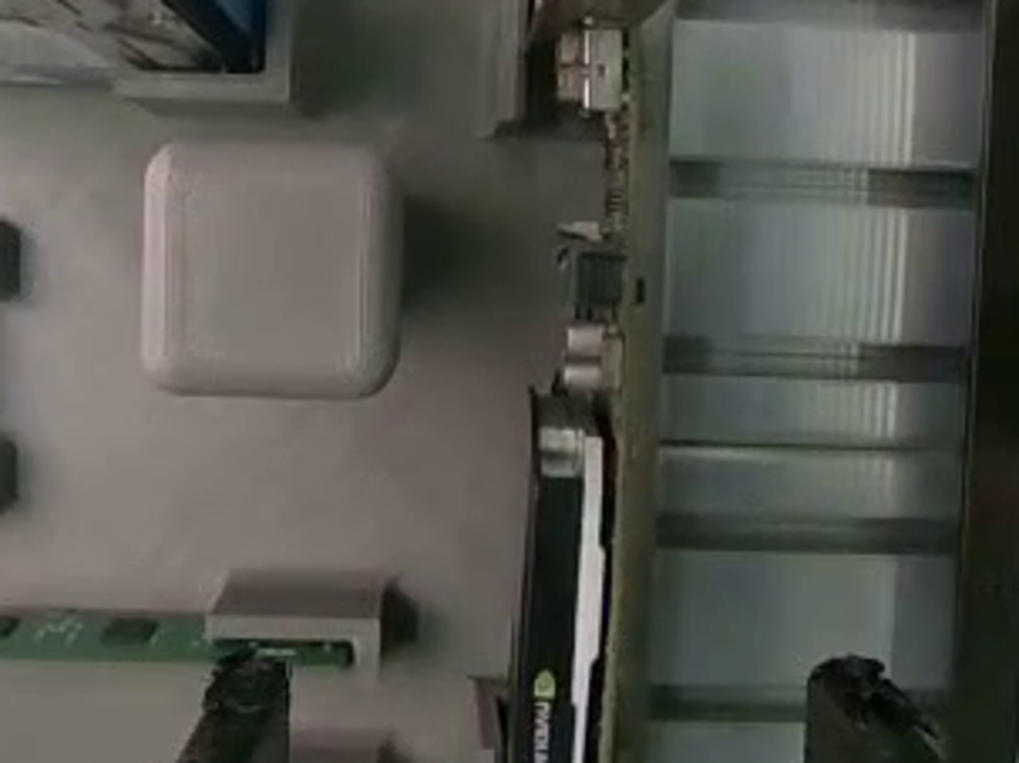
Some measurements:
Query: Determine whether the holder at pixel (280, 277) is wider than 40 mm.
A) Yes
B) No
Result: B
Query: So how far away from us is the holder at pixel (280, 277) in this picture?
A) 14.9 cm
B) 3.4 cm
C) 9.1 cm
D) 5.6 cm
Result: A
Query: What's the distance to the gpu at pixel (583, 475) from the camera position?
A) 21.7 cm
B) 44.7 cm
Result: A
